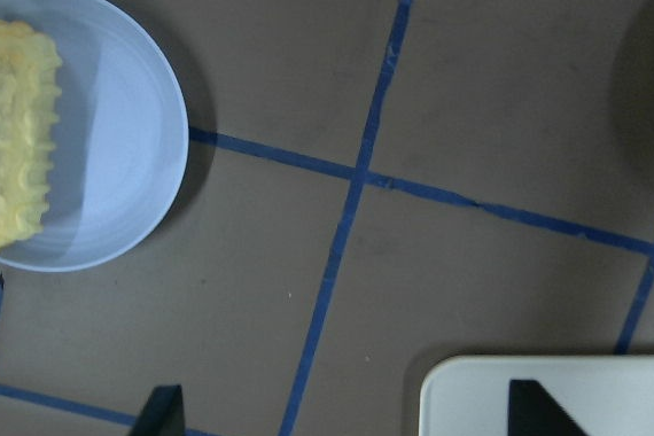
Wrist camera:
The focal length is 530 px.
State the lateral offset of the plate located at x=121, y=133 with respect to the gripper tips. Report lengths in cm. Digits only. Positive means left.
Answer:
14.6
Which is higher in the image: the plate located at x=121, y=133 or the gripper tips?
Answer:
the plate located at x=121, y=133
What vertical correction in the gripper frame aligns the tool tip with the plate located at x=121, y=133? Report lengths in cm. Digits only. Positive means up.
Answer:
8.2
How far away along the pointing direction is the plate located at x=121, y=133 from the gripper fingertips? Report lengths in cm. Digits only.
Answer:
24.0
